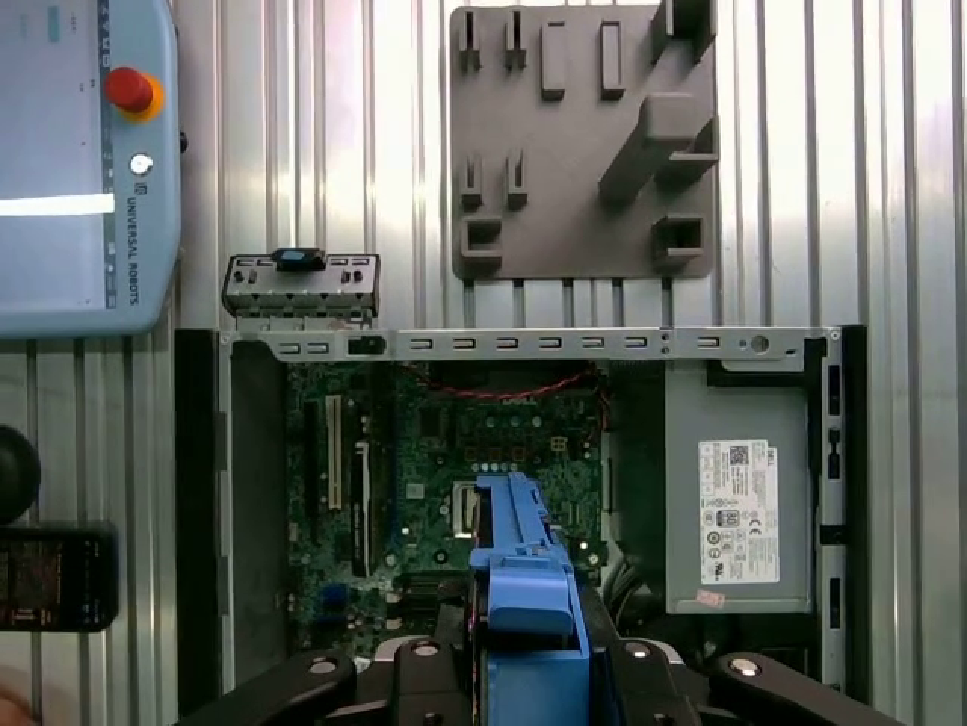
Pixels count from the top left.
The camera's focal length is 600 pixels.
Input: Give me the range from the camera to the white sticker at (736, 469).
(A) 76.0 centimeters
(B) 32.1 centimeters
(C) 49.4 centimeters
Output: B
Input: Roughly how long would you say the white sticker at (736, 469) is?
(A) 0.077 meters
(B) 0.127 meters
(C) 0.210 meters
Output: A
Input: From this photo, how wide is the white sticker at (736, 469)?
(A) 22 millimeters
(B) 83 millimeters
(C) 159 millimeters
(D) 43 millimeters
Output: D
